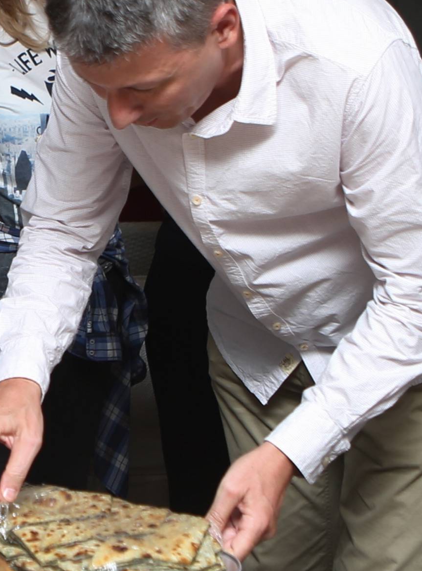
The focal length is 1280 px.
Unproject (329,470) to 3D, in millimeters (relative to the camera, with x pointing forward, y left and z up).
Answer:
(2132, -197, -308)

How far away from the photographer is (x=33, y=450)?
151 centimetres

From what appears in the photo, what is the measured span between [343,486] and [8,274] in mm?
646

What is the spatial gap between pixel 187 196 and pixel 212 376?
52cm

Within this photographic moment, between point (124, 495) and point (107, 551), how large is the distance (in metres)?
1.52

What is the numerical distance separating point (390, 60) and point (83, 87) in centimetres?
42

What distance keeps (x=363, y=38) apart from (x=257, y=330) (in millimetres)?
592

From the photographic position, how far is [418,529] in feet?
6.35

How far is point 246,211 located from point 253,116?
16 cm

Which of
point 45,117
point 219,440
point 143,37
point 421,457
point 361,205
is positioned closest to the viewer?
point 143,37

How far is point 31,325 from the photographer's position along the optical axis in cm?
168

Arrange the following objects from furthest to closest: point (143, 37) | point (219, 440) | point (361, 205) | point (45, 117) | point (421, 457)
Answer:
point (219, 440)
point (45, 117)
point (421, 457)
point (361, 205)
point (143, 37)

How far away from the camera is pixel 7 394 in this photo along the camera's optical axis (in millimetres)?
1576

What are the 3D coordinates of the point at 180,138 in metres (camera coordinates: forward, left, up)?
(1.65, 0.04, 0.19)

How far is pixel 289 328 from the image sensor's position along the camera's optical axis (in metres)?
1.89

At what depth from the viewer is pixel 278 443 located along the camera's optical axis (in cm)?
153

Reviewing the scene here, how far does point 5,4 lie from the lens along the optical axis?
233cm

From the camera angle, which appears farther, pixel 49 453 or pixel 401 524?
pixel 49 453

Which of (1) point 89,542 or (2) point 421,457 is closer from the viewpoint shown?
(1) point 89,542

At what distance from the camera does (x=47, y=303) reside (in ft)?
5.65

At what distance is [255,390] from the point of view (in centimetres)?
205

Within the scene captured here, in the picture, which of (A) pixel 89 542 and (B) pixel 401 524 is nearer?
(A) pixel 89 542

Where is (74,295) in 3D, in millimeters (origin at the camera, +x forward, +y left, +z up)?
(1767, 190, -13)
